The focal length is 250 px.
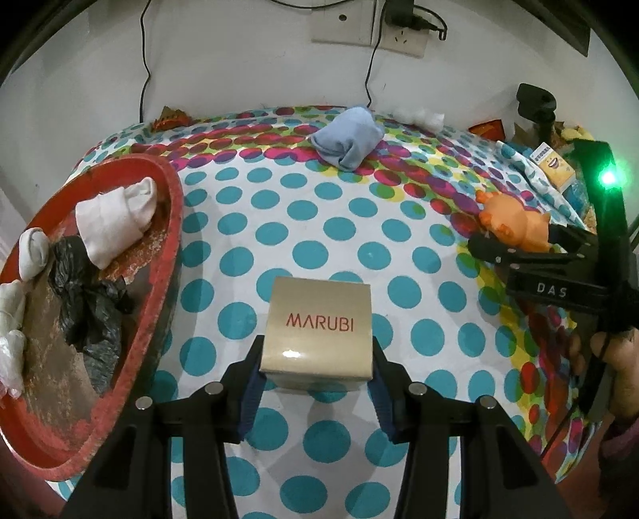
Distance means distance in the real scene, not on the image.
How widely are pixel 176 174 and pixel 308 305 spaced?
153 mm

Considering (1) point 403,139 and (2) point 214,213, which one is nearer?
(2) point 214,213

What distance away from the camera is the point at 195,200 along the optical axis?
197mm

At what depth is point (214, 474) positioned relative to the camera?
4.0cm

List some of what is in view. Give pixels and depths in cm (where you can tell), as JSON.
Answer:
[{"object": "red tray", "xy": [168, 256], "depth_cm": 11.7}, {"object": "tan cardboard box", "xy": [320, 325], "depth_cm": 9.2}, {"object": "black bag", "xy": [88, 304]}, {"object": "toy", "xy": [513, 224], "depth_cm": 15.0}]

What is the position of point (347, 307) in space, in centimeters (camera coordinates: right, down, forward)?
(1.3, 1.3, 9.6)

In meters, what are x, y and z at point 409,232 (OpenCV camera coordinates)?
(0.075, -0.034, 0.184)

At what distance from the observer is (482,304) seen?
15.1 cm

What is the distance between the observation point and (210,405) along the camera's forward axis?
0.064 m

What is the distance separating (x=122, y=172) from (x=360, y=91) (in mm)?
349

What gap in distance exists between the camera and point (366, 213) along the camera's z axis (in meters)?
0.193

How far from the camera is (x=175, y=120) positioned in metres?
0.283

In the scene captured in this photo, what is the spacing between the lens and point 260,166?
0.737ft

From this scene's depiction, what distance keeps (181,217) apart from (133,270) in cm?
7.2

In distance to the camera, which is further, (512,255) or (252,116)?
(252,116)

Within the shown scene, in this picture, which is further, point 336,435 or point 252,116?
point 252,116

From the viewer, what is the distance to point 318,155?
0.772 feet

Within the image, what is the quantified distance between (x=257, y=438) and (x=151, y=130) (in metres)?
0.440
